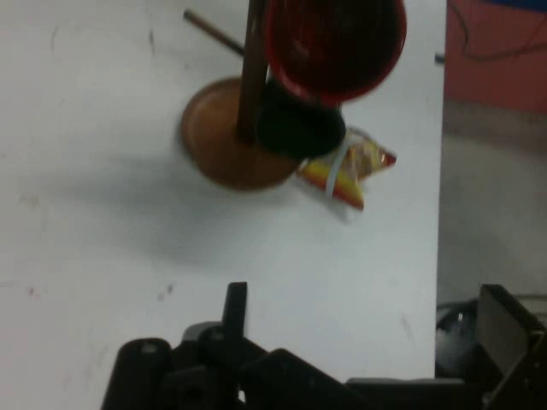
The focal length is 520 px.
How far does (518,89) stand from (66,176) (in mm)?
1172

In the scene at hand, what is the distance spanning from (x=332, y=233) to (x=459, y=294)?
704 millimetres

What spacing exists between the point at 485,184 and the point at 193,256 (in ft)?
3.190

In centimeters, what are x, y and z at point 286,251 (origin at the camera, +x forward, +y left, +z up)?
(54.8, -1.4, -5.0)

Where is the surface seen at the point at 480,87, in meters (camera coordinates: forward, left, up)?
(1.339, -0.531, 0.301)

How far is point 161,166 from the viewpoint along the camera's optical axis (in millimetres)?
575

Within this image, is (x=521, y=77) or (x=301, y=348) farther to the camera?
(x=521, y=77)

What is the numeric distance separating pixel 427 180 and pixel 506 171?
2.675 feet

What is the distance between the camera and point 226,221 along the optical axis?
556 millimetres

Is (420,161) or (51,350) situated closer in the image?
(51,350)

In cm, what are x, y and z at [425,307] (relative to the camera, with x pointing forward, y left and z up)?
(53.7, -15.6, -10.6)

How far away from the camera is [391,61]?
1.196ft

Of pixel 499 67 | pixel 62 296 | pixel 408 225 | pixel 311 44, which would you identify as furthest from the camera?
pixel 499 67

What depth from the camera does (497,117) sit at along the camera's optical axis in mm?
1385

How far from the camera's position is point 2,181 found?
544 mm

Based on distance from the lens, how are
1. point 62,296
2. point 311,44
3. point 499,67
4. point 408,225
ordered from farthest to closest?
1. point 499,67
2. point 408,225
3. point 62,296
4. point 311,44

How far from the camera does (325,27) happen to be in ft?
1.436

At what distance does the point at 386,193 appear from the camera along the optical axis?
59.4 cm

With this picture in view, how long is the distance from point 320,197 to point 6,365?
1.143ft

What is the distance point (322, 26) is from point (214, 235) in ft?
0.778

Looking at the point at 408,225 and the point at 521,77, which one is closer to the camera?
the point at 408,225

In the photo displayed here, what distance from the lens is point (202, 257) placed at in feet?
1.753

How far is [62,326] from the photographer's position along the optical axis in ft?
1.604
